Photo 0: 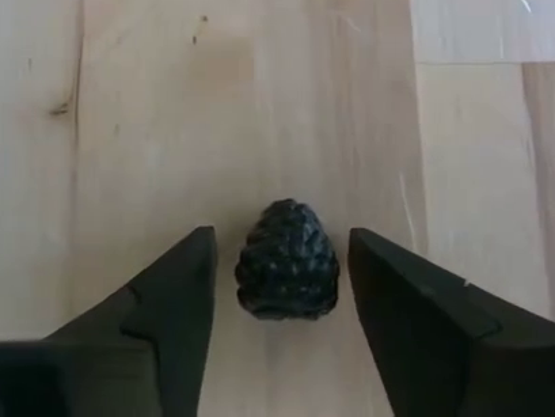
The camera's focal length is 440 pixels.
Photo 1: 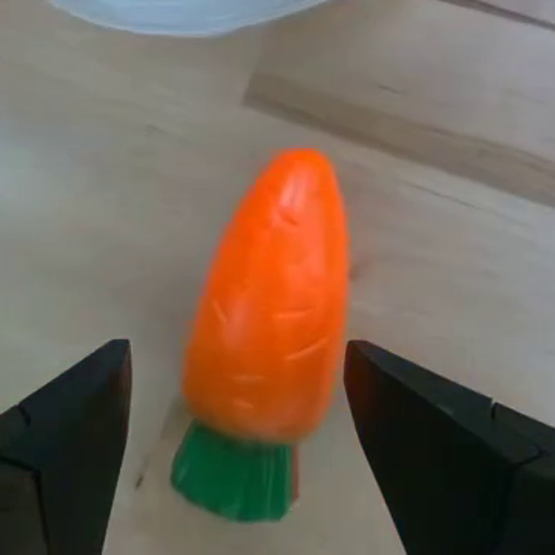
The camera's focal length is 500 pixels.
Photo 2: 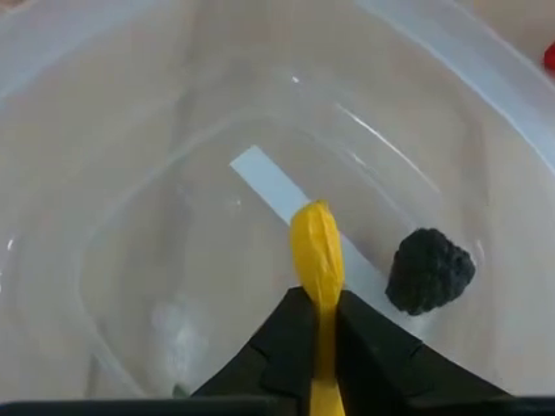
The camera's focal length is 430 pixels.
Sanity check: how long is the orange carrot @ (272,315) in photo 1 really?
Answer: About 0.086 m, I think.
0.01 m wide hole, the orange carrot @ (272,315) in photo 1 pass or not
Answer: nope
